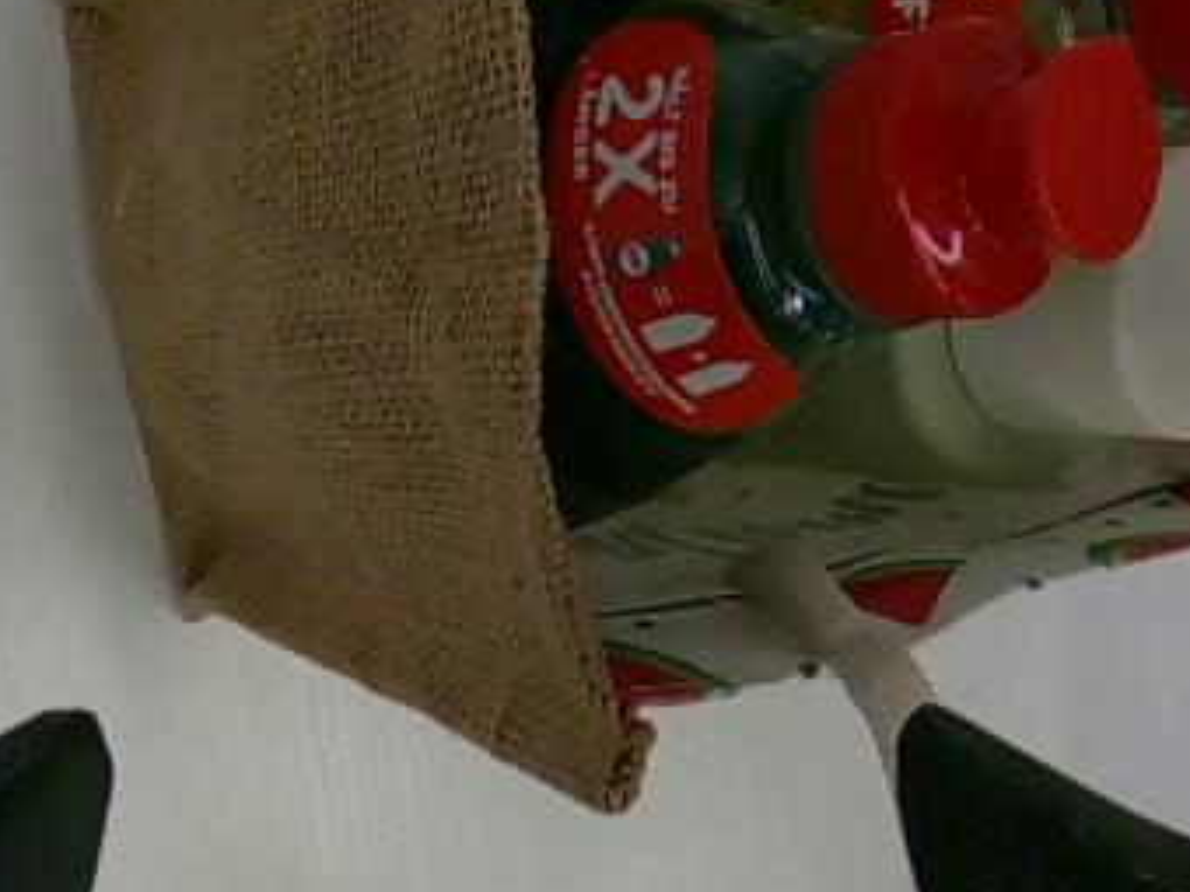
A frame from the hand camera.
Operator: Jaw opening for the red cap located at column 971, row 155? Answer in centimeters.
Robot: Approximately 3.4 centimeters.
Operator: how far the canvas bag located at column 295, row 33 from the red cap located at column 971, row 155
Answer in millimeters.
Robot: Approximately 104 millimeters.
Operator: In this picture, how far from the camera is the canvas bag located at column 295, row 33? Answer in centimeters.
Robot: Approximately 19.4 centimeters.
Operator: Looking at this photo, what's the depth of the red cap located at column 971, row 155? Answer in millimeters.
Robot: Approximately 131 millimeters.
